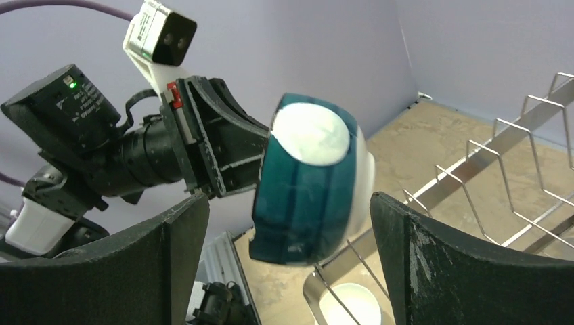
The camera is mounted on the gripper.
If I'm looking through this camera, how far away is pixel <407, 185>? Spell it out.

seventy centimetres

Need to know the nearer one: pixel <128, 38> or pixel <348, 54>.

pixel <128, 38>

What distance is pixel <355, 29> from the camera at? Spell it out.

seventy-six centimetres

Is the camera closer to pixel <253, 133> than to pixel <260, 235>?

no

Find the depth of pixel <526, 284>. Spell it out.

five centimetres

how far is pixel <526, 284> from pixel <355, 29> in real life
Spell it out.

eighty-one centimetres

